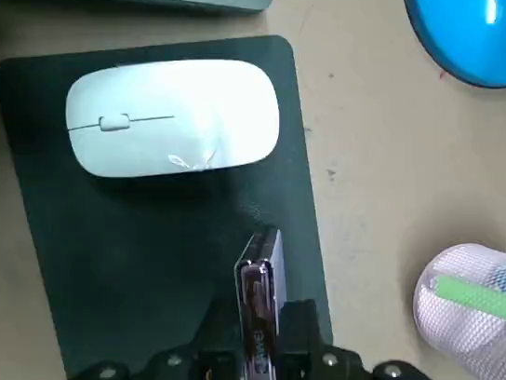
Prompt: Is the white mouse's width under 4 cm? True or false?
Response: False.

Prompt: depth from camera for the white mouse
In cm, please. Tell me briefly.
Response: The depth is 18.5 cm.

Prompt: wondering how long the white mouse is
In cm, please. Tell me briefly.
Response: Probably 11.2 cm.

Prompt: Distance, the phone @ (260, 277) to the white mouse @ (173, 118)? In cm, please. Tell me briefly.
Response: About 10.5 cm, straight-line.

